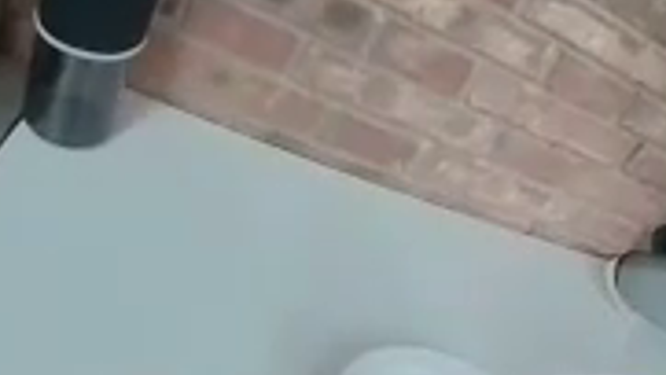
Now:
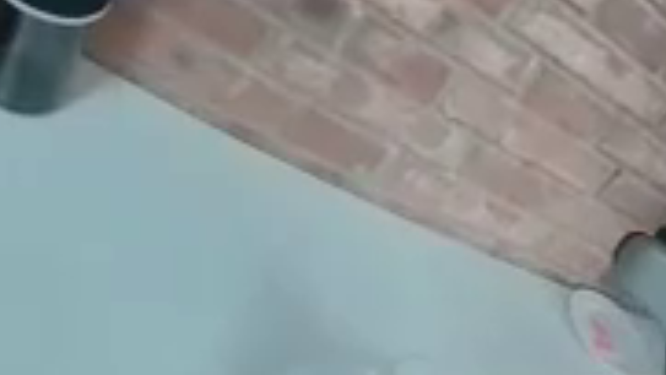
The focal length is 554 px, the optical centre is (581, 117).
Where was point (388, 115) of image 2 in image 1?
[417, 112]
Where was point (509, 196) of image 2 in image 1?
[539, 177]
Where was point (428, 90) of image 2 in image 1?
[453, 84]
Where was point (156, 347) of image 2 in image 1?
[229, 350]
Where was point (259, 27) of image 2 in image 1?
[289, 42]
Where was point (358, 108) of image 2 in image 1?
[389, 108]
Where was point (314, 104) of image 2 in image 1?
[347, 108]
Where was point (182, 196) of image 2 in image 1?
[233, 208]
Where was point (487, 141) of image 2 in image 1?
[514, 127]
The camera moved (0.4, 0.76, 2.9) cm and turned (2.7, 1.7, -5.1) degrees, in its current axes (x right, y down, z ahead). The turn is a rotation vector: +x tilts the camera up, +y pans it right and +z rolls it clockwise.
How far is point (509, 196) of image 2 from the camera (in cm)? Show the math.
Same point in image 1: (539, 177)
Lens distortion: small
With the camera's turn undone = (539, 177) rotated by (-2.7, -1.7, 5.1) degrees = (516, 199)
Shift in x = 516 - 509 = 7 px, too small to triangulate
Estimated depth ≈ 67.5 cm
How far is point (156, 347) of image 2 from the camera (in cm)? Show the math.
Same point in image 1: (229, 350)
Lens distortion: too large to triangulate
Estimated depth ≈ 31.2 cm
